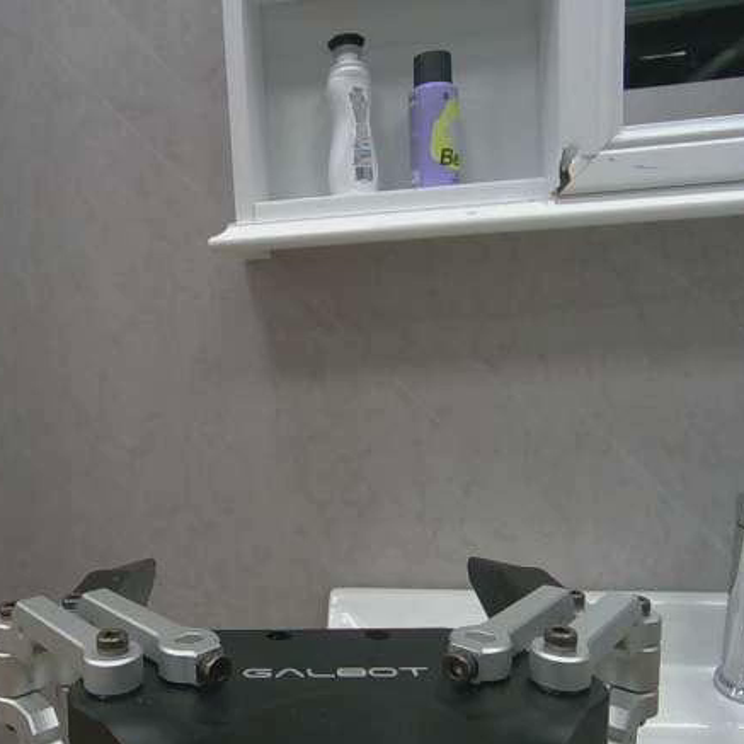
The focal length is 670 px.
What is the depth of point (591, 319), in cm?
64.5
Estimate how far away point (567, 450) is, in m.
0.670
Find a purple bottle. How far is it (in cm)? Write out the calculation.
Location: (433, 101)
Opposite edges: (435, 51), (435, 184)
Size in pixels = 184 - 51 = 133 px
Real size ≈ 11.6 cm
Distance = focal length × real size / size in pixels = 670 × 11.6 / 133 = 58.4 cm
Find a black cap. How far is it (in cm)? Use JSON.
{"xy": [433, 63], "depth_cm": 57.9}
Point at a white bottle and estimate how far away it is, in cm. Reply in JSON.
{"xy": [353, 160], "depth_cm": 59.8}
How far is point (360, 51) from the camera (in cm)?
59.9
